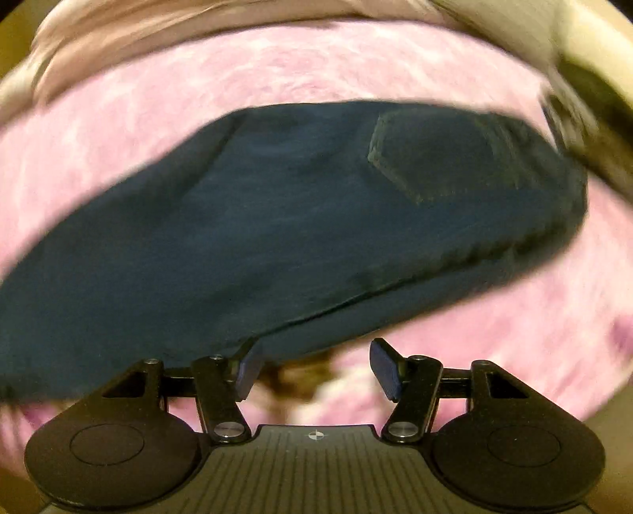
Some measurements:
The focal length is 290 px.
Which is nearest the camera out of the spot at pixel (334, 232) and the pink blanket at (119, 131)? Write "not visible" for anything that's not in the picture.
the spot at pixel (334, 232)
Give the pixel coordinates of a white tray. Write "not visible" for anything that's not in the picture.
not visible
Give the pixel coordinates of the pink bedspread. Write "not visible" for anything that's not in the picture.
(514, 336)
